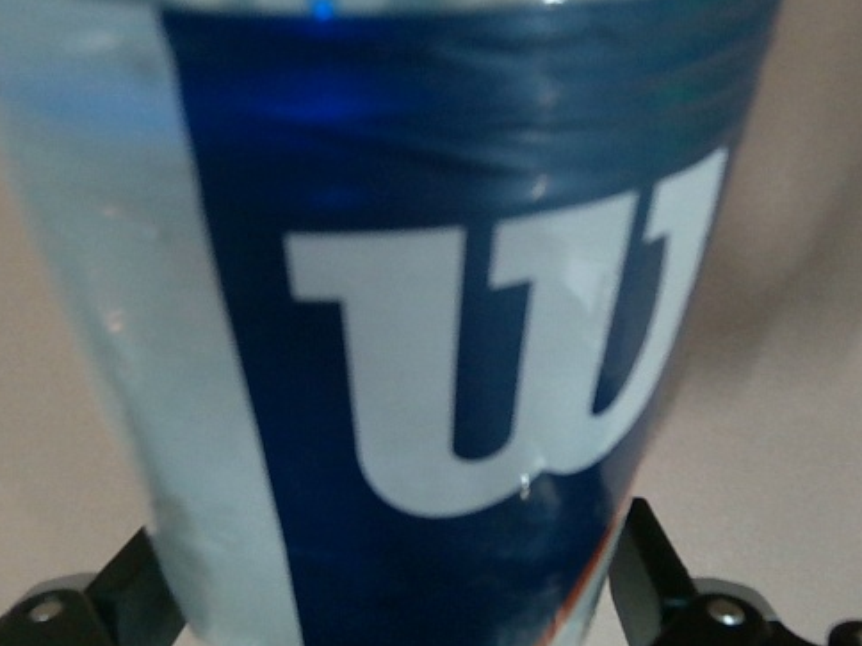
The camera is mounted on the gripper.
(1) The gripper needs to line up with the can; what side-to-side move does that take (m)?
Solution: left: 0.003 m
